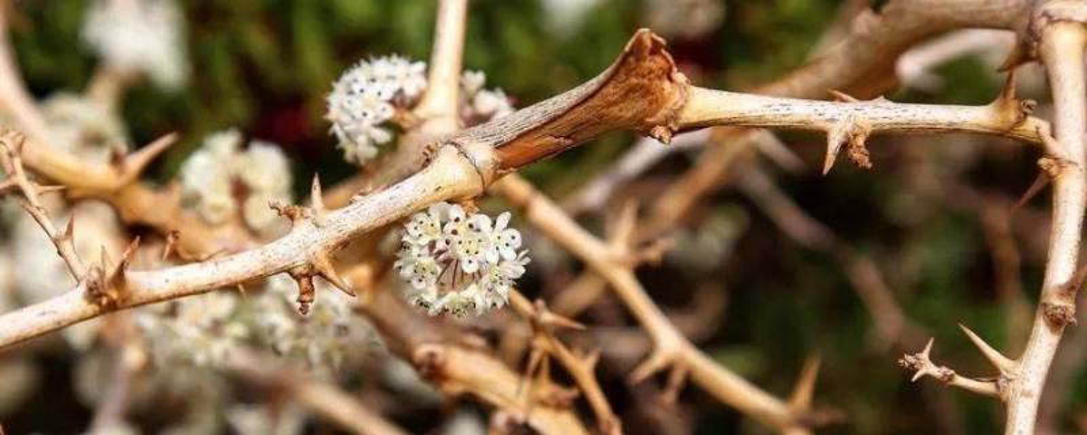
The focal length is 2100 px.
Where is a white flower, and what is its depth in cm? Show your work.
Pixel: (459, 260)
Endpoints: (400, 253), (523, 268)
Apparent span = √((523 - 400)² + (268 - 253)²) = 124 px
Actual span ≈ 2.1 cm
Distance = focal length × actual span / apparent span = 2100 × 2.1 / 124 = 35.6 cm
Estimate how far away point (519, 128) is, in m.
0.35
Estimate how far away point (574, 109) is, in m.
0.35
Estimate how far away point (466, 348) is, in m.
0.43
